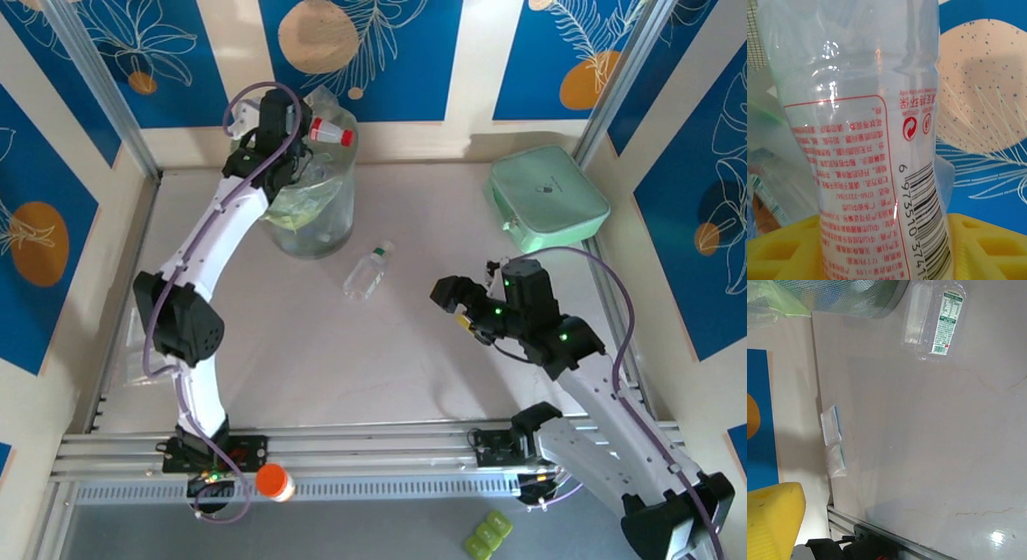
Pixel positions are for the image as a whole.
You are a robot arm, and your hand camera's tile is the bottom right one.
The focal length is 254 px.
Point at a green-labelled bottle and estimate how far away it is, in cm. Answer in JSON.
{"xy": [937, 315], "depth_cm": 29.7}
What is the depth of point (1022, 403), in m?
0.26
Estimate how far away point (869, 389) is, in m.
0.52
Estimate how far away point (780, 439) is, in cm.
73.4
